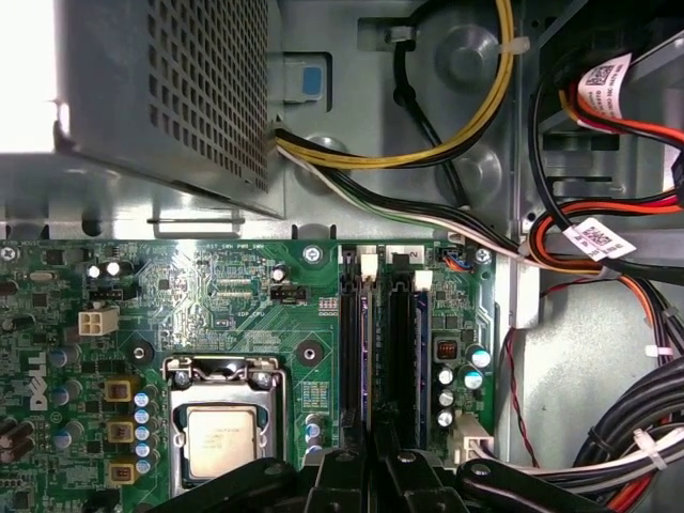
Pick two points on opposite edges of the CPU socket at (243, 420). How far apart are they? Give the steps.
Real size ~ 5.0 cm
Edge pixels: (168, 426), (285, 418)
Size in pixels = sqrt((285 - 168)**2 + (426 - 418)**2) = 117 px
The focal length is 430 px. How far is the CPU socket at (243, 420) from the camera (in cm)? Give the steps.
Depth = focal length * real size / size in pixels = 430 * 5.0 / 117 = 18.4 cm
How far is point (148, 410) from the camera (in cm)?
18.3
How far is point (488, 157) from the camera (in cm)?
19.0
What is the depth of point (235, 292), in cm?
18.4
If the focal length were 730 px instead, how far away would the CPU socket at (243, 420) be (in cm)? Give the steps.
Depth = focal length * real size / size in pixels = 730 * 5.0 / 117 = 31.2 cm
